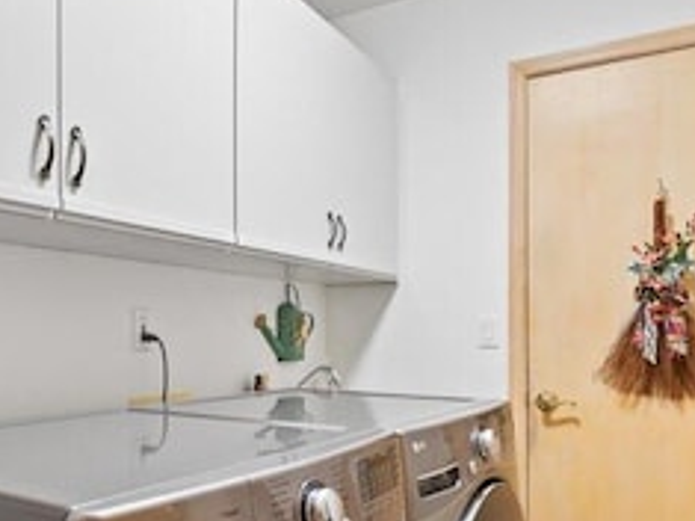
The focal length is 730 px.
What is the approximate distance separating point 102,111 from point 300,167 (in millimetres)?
802

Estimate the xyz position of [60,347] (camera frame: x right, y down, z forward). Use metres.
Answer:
(-0.72, 0.22, 1.71)

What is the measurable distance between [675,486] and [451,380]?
31.0 inches

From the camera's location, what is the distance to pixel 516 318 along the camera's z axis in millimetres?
2607

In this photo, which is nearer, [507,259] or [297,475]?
[297,475]

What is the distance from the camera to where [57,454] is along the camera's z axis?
105 cm

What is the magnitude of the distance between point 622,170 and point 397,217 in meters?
0.77

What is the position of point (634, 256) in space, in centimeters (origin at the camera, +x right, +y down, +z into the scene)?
(89, 1, 248)

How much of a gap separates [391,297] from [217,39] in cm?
134

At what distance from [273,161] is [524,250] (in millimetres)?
1069

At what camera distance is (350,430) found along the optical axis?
1324mm

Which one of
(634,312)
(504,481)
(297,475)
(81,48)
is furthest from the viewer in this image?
(634,312)

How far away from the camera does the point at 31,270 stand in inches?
65.4

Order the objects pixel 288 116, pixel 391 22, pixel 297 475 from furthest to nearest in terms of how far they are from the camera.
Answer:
pixel 391 22 → pixel 288 116 → pixel 297 475

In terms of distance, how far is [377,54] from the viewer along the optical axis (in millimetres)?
3001

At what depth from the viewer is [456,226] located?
2758 mm

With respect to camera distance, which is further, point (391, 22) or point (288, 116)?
point (391, 22)

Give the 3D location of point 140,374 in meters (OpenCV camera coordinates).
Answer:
(-0.59, 0.33, 1.94)

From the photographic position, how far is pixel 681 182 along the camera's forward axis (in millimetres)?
2469

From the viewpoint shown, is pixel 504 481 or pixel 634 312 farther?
pixel 634 312

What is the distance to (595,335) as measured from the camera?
2.51m

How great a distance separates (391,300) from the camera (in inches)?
111

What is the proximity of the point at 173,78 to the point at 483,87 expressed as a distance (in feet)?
4.83
